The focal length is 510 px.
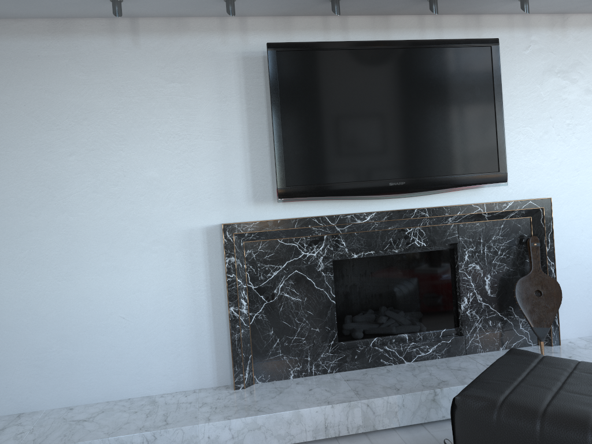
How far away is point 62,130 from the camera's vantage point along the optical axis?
2.29m

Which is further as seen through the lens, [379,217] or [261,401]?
[379,217]

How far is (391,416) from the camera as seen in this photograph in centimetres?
216

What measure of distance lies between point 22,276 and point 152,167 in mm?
739

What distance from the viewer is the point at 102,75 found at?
91.2 inches

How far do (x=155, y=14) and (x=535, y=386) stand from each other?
212 centimetres

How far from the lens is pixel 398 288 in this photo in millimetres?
2586

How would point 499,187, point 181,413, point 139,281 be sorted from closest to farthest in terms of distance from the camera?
point 181,413 → point 139,281 → point 499,187

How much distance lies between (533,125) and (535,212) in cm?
46

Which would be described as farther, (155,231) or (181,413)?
(155,231)

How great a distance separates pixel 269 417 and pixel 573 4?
2.46 metres

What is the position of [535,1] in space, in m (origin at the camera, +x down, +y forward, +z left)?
(-0.98, 2.51, -1.17)

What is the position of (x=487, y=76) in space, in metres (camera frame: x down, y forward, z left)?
(-0.62, 2.52, -0.94)

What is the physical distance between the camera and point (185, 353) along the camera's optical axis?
239 cm

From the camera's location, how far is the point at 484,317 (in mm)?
2621

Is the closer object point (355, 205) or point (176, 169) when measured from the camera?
point (176, 169)

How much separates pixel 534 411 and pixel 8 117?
231cm

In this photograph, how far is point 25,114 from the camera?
7.42ft

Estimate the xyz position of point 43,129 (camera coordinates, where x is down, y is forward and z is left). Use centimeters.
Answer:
(-32, 227, 112)

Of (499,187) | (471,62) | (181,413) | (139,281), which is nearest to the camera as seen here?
(181,413)

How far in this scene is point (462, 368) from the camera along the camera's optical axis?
95.4 inches

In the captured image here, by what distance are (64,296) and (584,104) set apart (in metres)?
2.79

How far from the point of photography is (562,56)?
2.73 metres
